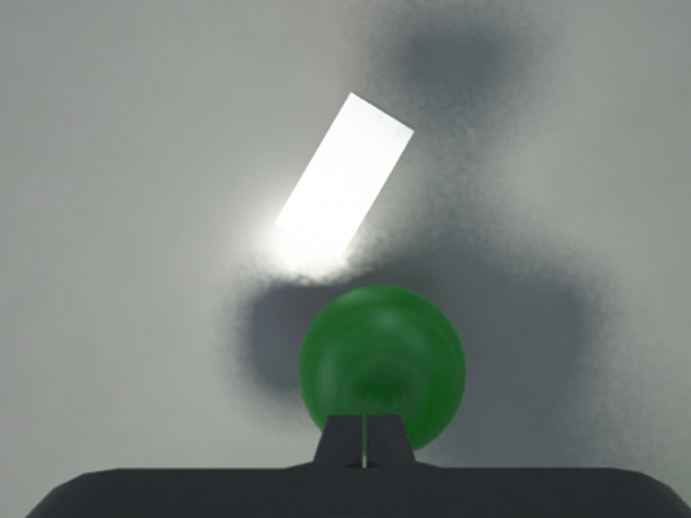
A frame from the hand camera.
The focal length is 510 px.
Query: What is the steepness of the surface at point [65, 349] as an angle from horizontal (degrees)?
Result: 0
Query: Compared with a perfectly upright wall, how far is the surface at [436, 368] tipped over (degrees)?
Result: 53
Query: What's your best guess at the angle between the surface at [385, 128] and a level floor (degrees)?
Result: 0
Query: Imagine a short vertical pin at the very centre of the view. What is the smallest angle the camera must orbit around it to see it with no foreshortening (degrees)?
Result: 83
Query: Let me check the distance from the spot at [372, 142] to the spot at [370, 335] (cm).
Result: 8.6
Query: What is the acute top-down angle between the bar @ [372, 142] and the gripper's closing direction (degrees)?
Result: 60
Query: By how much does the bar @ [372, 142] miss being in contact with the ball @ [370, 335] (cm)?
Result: 1.8
